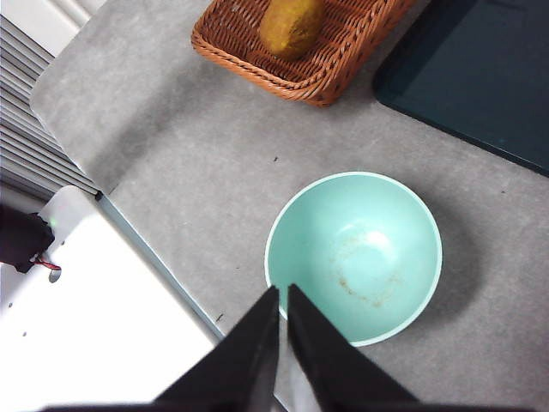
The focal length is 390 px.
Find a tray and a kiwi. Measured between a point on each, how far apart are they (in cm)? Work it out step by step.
Tray: at (480, 77), depth ≈ 32.2 cm
Kiwi: at (292, 26), depth ≈ 36.9 cm
Difference across the image ≈ 16.8 cm
Depth difference = 36.9 − 32.2 = 4.7 cm
Straight-line distance = √(difference across the image² + depth difference²) = √(16.8² + 4.7²) = 17.4 cm
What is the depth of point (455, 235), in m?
0.29
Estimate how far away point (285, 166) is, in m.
0.37
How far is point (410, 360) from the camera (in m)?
0.27
